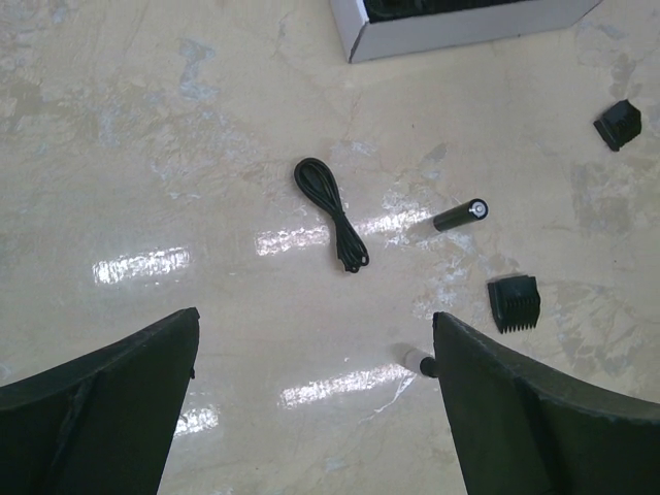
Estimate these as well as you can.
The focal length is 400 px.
Input: In a Cartesian frame with y pointing up over the image, would subtracting the y of the square black comb guard from the y of the short black cylinder at (470, 211) give a negative or positive number?
A: positive
B: negative
Output: A
Input: Suppose the picture is shown in a mirror. Does the square black comb guard then appear on the right?
A: yes
B: no
Output: B
Input: After a top-bottom mirror of this image, would the square black comb guard sit in the left or right half?
A: right
B: left
Output: A
